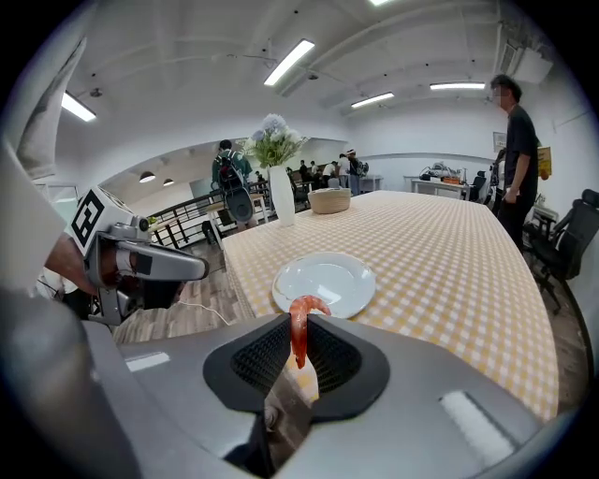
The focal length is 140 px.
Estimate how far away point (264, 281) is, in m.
0.241
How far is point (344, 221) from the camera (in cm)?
46.5
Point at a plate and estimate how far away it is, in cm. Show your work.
Pixel: (338, 278)
Endpoints: (275, 277), (375, 289)
Apparent span = sqrt((375 - 275)^2 + (289 - 277)^2) = 101 px
Actual span ≈ 15.2 cm
Depth = focal length * actual span / apparent span = 140 * 15.2 / 101 = 21.1 cm
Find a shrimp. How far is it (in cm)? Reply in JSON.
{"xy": [302, 305], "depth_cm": 11.8}
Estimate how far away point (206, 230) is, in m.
2.478
